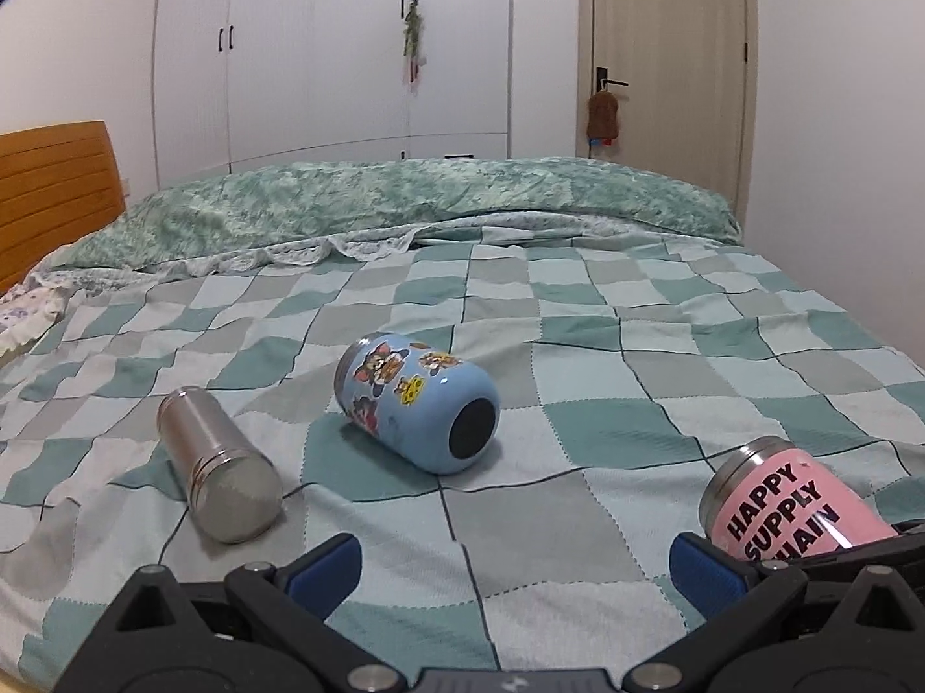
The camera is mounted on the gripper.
Question: what depth is the pink cup at (792, 504) at
Answer: 20.7 cm

Question: Give the depth of the checked blanket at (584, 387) relative to the camera.
Answer: 44.3 cm

Question: how wide the blue cartoon-sticker cup at (419, 410) is?
Answer: 7.6 cm

Question: checking depth order, the steel flask or the blue cartoon-sticker cup at (419, 410) nearer the camera?
Answer: The steel flask

Question: Give an estimate of the distance between the pink cup at (792, 504) and the checked blanket.
Answer: 25.7 cm

